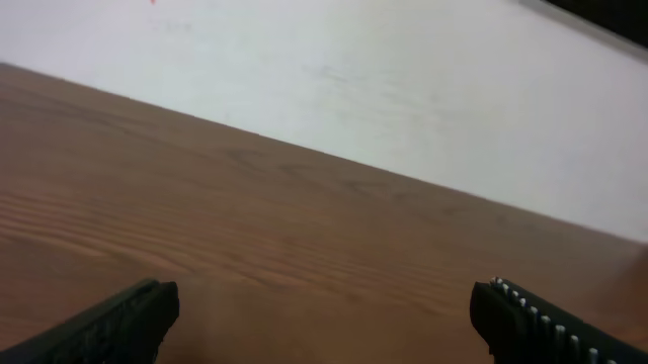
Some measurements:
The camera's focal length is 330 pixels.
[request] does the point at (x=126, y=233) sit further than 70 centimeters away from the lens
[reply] No.
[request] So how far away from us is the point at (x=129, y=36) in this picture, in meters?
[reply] 0.508 meters.
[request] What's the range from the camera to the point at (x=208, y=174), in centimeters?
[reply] 44.4 centimeters.
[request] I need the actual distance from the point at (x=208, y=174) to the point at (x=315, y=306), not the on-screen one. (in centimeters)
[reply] 23.5 centimeters.
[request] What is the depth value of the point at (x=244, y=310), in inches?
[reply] 11.3 inches.
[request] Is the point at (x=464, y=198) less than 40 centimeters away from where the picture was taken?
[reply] No.
